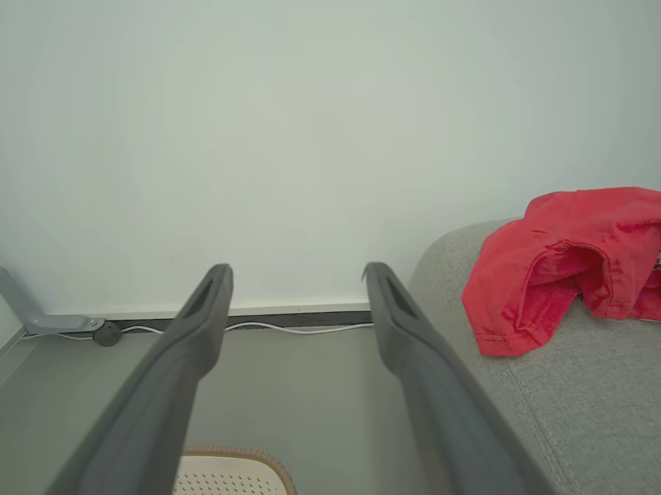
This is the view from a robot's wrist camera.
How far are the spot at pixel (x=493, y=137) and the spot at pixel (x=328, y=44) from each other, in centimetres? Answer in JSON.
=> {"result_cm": 27.7}
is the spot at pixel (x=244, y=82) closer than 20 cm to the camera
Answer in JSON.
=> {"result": false}
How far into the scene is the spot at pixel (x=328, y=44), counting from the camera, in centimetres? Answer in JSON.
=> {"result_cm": 46.1}
